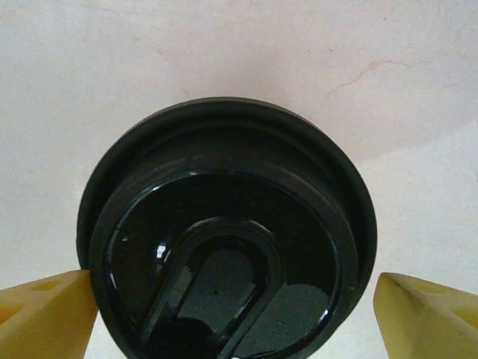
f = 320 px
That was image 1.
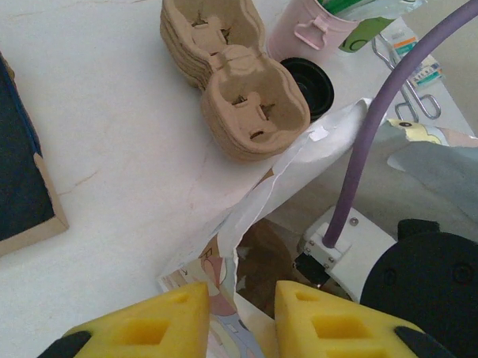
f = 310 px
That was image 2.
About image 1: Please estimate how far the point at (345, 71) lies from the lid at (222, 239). 5.6 inches
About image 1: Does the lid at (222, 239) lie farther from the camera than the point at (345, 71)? no
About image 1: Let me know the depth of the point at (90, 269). 3.4 inches
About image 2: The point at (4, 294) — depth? 10.6 inches
